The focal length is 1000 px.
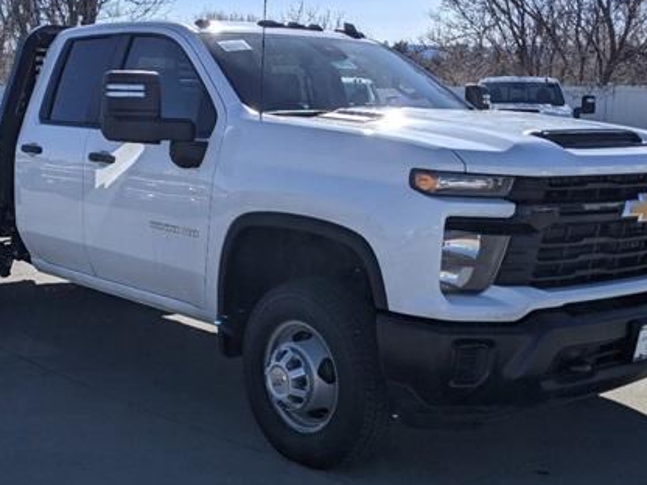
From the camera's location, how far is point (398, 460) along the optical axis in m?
4.65

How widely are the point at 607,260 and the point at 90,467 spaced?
96.7 inches

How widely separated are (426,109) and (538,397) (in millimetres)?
1903

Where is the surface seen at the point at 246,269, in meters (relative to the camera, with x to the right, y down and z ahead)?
(-0.38, 0.13, 4.91)

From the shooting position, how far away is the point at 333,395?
4360mm

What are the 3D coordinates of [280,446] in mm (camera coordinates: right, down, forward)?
(-197, 937, 4579)

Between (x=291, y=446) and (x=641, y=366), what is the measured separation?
156cm

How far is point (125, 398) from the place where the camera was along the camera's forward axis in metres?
5.54

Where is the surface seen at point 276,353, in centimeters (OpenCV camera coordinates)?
(-22, 51, 454)

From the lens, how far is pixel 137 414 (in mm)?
5279

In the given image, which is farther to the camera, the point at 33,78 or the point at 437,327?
the point at 33,78

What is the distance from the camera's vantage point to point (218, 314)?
4.91m

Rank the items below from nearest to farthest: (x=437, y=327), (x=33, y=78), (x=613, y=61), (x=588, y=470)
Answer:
(x=437, y=327), (x=588, y=470), (x=33, y=78), (x=613, y=61)

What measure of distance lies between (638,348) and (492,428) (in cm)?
115

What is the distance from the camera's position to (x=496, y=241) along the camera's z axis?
12.7ft

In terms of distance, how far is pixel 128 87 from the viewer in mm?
4697

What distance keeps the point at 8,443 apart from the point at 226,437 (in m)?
1.05

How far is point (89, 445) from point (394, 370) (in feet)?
5.55

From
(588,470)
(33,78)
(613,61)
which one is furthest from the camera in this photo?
(613,61)

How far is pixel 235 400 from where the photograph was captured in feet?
18.2

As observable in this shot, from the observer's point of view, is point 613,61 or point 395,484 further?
point 613,61

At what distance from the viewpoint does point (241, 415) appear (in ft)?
17.3

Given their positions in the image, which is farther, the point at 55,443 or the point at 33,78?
the point at 33,78
